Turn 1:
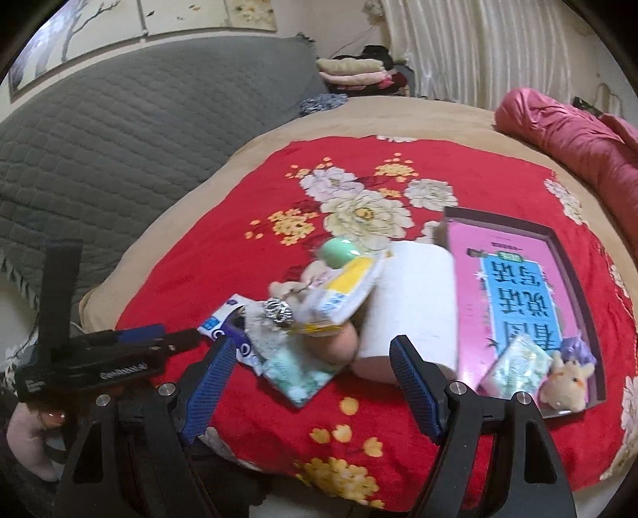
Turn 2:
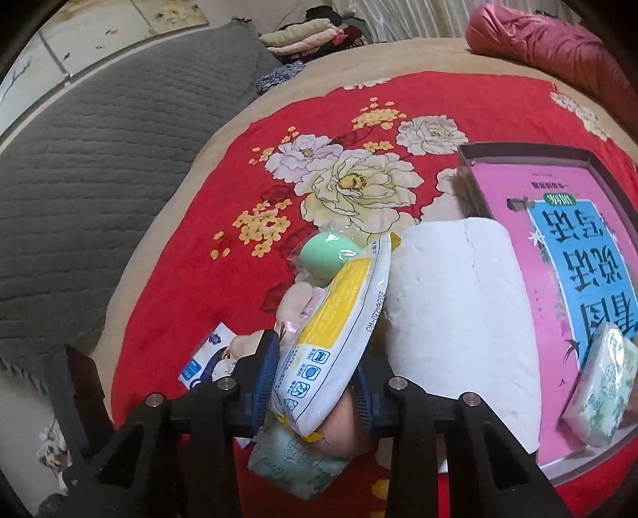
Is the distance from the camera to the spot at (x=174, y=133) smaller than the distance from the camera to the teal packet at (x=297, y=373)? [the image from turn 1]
No.

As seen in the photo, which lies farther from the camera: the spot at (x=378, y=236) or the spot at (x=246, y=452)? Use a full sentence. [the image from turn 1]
Given the spot at (x=378, y=236) and the spot at (x=246, y=452), the farther one from the lens is the spot at (x=378, y=236).

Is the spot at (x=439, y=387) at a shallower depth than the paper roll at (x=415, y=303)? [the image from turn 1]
Yes.

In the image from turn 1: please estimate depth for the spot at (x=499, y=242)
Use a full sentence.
Along the camera's viewing axis, the spot at (x=499, y=242) is 12.0 in out.

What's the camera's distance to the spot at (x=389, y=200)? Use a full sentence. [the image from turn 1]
Seen from the camera, the spot at (x=389, y=200) lies at a depth of 17.2 in.

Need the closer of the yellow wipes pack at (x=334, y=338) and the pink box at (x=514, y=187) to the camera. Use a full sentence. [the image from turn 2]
Of the yellow wipes pack at (x=334, y=338) and the pink box at (x=514, y=187), the shallower in depth is the yellow wipes pack.

